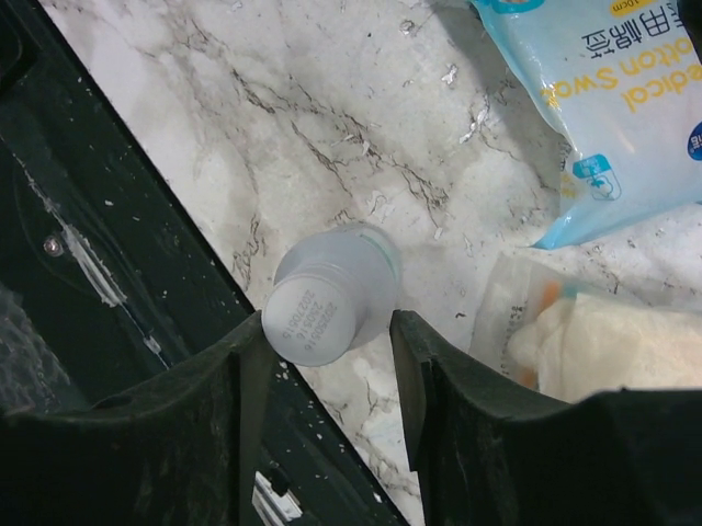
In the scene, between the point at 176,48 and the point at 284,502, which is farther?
the point at 284,502

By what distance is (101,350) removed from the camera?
0.257 m

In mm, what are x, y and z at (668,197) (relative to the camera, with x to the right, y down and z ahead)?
(114, -24, 154)

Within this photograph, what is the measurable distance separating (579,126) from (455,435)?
127 mm

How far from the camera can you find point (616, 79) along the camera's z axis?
153 mm

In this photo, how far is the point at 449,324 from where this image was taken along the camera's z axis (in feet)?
0.714

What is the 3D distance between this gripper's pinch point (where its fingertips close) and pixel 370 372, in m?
0.091

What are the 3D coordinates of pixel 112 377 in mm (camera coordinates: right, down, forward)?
(-145, 68, 259)

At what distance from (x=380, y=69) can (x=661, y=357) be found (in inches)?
6.82

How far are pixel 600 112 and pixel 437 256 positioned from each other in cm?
9.2

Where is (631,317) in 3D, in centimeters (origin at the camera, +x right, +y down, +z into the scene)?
(11.4, 2.1, 17.5)

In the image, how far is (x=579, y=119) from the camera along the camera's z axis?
5.91 inches

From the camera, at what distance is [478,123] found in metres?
0.199

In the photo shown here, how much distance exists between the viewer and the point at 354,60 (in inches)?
8.06

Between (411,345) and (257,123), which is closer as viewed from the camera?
(411,345)

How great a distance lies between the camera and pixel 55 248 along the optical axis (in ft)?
0.820

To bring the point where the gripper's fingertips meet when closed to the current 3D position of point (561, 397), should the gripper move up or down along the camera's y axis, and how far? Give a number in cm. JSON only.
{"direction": "down", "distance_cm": 4.0}

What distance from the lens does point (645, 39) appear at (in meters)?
0.155

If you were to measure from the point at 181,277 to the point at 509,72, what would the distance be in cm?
19.7

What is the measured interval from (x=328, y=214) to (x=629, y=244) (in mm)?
142

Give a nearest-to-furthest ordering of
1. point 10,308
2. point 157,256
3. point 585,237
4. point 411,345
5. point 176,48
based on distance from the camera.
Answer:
point 411,345, point 585,237, point 176,48, point 157,256, point 10,308

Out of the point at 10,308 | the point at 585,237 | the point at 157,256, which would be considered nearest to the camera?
the point at 585,237

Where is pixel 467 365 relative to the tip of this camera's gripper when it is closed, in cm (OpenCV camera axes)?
(3.2, 0.4, -5.5)

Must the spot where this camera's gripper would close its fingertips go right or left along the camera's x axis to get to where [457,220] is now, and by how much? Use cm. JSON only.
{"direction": "right", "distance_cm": 5.7}

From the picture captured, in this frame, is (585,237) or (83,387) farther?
(83,387)

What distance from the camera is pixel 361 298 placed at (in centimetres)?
13.3

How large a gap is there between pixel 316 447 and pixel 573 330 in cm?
15.0
